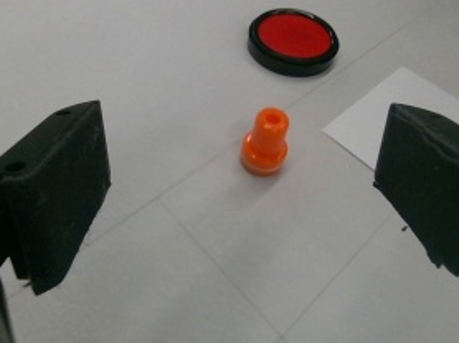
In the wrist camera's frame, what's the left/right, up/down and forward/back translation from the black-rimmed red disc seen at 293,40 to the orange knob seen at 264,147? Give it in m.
left by 0.030 / down by 0.082 / back by 0.074
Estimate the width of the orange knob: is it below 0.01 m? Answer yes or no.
No
